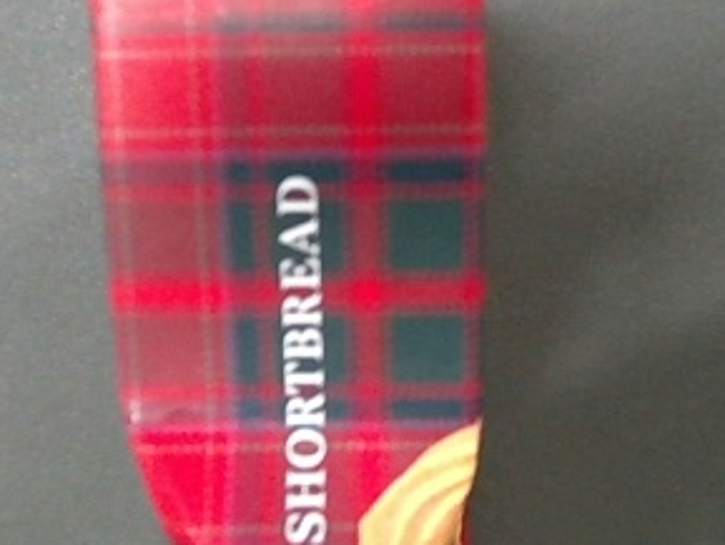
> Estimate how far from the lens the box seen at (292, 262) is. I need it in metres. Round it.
Estimated at 0.10 metres.
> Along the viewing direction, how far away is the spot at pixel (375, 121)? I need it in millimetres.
The camera is 94 millimetres from the spot at pixel (375, 121).
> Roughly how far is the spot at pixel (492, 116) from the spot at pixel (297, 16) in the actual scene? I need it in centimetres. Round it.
I get 10 centimetres.
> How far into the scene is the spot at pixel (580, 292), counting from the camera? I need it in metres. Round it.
It's roughly 0.19 metres from the lens.
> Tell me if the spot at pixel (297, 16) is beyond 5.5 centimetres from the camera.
yes
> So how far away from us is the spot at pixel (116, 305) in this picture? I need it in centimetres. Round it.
The camera is 10 centimetres from the spot at pixel (116, 305).
